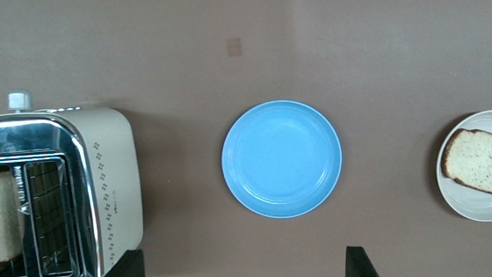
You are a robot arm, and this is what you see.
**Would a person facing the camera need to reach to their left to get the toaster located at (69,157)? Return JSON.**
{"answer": "no"}

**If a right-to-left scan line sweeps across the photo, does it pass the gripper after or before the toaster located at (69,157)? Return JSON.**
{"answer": "before"}

